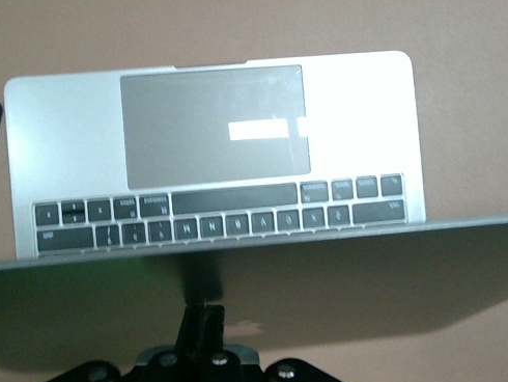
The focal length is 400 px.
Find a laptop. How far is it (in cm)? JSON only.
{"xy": [287, 149], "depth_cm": 30.0}
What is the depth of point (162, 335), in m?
0.26
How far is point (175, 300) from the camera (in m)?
0.17
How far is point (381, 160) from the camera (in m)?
0.30
